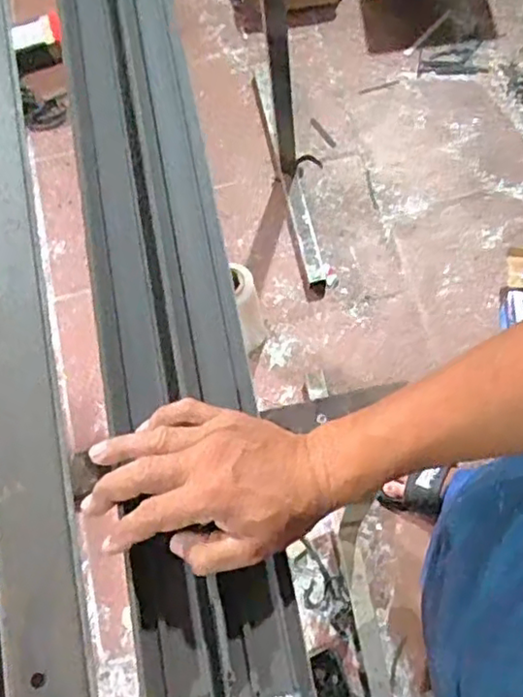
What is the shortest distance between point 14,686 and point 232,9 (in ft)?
5.548

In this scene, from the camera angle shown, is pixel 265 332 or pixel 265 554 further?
pixel 265 332

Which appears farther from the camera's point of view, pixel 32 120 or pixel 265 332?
pixel 32 120

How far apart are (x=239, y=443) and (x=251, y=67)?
146.8 centimetres

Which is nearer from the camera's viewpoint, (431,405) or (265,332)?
(431,405)

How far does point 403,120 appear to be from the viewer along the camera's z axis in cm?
164.7

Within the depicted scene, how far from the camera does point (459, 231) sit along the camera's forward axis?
1.526 m

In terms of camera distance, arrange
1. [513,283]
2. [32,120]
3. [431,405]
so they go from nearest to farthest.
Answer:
1. [431,405]
2. [513,283]
3. [32,120]

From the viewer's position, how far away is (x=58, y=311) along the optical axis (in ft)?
5.003

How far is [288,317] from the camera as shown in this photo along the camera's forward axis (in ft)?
4.840

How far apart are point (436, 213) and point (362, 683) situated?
1.035 meters

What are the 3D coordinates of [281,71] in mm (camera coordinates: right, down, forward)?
(44, -538, 1299)

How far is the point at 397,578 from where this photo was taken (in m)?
1.264

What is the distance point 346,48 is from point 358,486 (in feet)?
5.078

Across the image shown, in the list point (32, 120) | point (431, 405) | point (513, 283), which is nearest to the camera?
point (431, 405)

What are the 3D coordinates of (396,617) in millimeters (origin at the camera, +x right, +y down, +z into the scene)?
(258, 512, 1212)

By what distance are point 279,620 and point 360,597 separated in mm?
861

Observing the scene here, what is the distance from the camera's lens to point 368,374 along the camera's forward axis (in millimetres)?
1388

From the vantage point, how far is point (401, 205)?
156.3cm

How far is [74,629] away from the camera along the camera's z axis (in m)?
0.460

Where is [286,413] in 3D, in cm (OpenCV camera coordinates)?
(2.2, 5.4, 53.0)

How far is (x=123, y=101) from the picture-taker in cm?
60.4

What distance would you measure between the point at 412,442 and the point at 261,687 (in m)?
0.190
